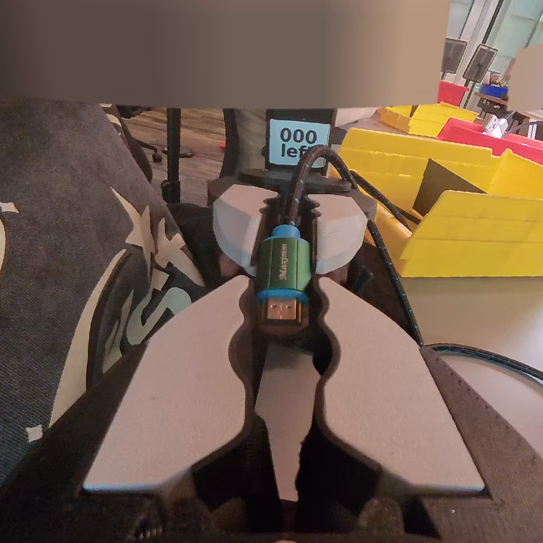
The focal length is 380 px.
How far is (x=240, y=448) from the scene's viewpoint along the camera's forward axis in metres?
0.068

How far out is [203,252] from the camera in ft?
0.990

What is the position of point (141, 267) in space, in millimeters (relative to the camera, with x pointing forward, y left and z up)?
(235, 79, 1)

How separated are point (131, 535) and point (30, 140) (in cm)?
19.6

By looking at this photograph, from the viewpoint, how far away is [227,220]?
16.1cm

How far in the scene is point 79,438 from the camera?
2.74 inches

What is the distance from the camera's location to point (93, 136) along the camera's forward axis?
236 mm

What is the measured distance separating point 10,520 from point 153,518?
2.1 cm

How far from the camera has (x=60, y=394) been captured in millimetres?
157

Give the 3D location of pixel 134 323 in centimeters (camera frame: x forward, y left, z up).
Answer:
(24.0, 8.7, -3.4)

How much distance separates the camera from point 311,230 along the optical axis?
0.153 m

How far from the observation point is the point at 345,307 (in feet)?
0.353

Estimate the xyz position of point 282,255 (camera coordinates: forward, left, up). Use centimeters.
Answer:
(13.6, -0.4, 0.5)

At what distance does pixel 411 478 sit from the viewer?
0.061m
